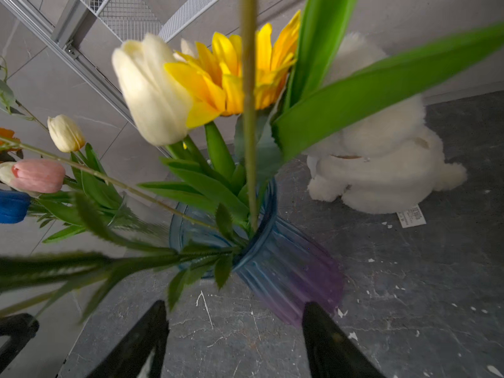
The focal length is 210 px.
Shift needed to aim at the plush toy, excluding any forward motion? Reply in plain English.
Just 15.6cm to the right and 0.6cm up.
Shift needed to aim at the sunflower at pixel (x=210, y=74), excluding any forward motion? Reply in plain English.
Just 1.4cm to the left and 8.9cm up.
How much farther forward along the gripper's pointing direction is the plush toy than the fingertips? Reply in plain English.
16.0cm along the approach axis.
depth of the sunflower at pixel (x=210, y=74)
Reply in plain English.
Approximately 10.0cm.
